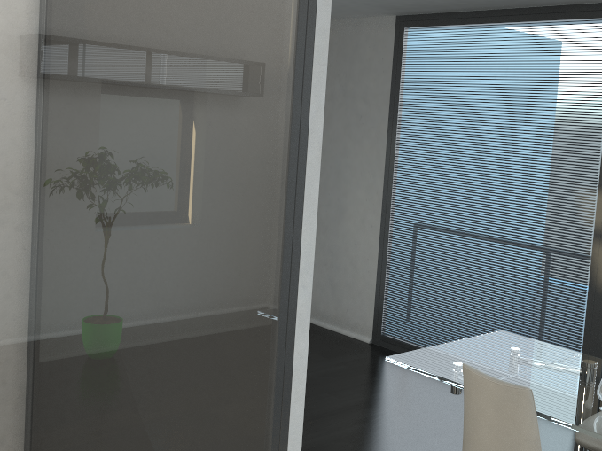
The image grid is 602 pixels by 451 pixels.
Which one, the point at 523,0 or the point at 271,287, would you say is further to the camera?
the point at 523,0

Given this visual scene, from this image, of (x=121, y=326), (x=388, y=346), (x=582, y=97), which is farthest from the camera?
(x=388, y=346)

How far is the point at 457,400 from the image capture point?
533 centimetres

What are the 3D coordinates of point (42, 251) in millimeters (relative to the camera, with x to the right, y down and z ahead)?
(-527, 51, 1646)

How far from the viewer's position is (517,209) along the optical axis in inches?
214

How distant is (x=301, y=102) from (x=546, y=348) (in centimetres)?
252

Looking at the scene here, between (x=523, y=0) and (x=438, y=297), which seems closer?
(x=523, y=0)

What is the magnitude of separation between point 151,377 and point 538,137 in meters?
4.08

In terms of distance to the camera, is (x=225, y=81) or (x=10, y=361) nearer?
(x=10, y=361)

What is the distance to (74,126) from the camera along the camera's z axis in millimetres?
1650

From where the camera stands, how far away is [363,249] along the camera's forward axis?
21.7ft

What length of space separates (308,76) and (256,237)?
1.43 feet

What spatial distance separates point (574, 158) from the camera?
509 centimetres

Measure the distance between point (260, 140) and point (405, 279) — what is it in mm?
4473

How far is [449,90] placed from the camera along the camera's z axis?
19.2 ft

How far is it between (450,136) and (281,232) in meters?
4.06

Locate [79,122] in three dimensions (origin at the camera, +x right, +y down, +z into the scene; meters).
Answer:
(-0.46, -0.21, 1.65)

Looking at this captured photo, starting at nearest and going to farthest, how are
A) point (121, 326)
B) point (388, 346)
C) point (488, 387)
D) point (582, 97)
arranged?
point (121, 326) < point (488, 387) < point (582, 97) < point (388, 346)

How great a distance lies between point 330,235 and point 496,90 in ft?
6.84

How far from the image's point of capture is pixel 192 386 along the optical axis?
1941mm

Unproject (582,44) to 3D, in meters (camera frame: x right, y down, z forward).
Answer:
(1.85, -1.18, 5.01)

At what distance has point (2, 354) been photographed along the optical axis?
5.34 ft

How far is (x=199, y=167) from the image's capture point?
6.11 feet
